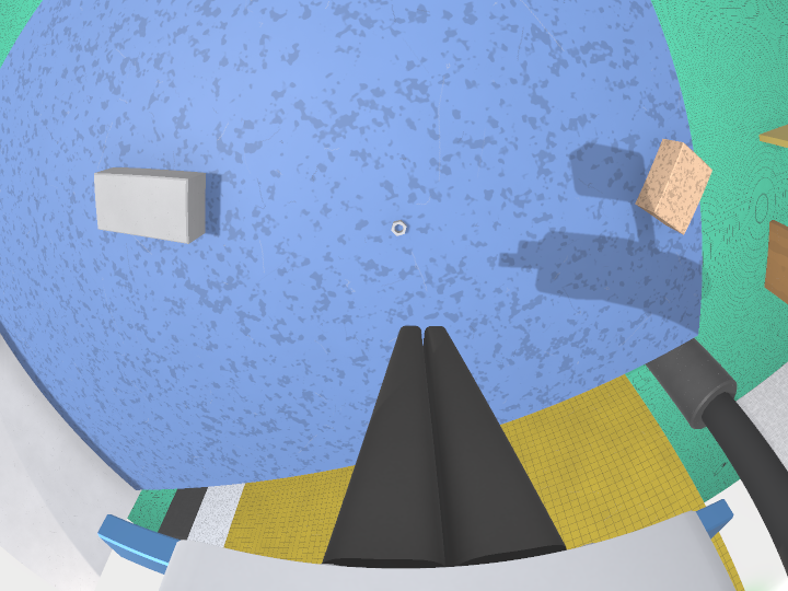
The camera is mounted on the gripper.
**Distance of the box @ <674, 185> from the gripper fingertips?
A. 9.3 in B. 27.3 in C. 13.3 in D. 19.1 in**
A.

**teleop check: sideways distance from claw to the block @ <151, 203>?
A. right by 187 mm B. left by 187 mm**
B.

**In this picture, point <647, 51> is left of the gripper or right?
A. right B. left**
A.

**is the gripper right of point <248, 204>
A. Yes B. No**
A.

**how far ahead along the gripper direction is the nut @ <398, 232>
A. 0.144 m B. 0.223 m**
A.

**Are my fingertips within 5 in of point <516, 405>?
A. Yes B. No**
B.

